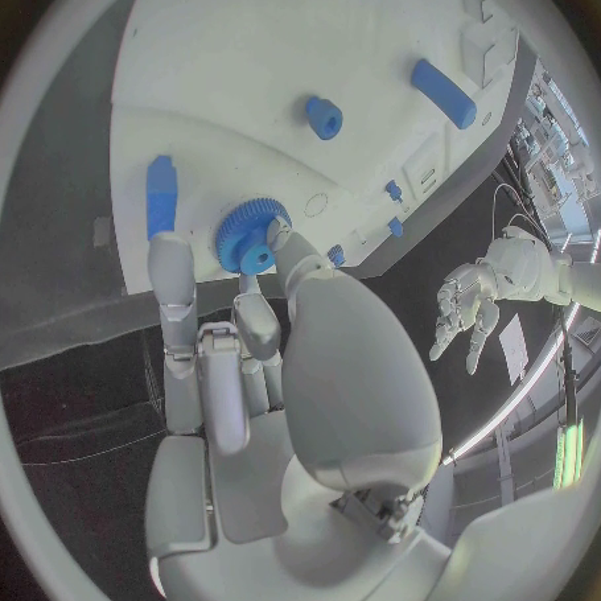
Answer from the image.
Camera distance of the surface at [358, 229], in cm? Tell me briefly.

The range from the camera to the surface at [358, 229] is 23.3 centimetres.

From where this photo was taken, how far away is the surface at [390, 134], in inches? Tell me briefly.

The camera is separated from the surface at [390, 134] by 3.9 inches.

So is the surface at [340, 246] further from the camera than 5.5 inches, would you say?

Yes.

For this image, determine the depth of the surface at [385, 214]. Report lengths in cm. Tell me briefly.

Measured from the camera, the surface at [385, 214] is 23.6 centimetres away.

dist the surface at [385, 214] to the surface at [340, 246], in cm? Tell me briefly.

The straight-line distance between the surface at [385, 214] and the surface at [340, 246] is 8.2 centimetres.

